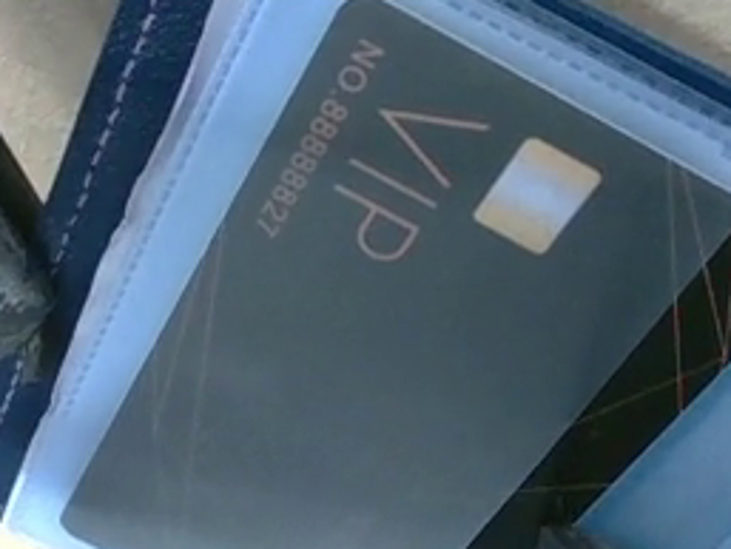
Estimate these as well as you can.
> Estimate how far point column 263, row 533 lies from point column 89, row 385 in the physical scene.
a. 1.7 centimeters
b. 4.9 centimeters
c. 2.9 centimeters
c
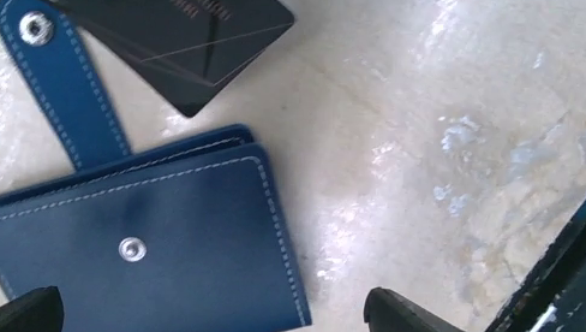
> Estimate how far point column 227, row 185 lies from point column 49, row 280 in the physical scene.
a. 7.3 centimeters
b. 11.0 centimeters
a
